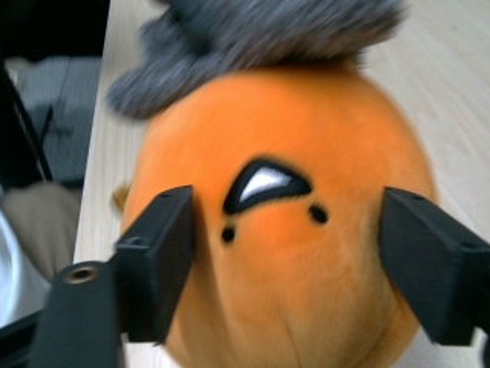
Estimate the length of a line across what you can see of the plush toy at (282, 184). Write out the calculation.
Physical size ≈ 10.0 cm
Endpoints: (132, 184), (432, 184)
Size in the image = 432 - 132 = 300 px
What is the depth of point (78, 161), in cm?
115.3
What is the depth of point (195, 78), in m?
0.14
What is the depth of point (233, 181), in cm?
9.2
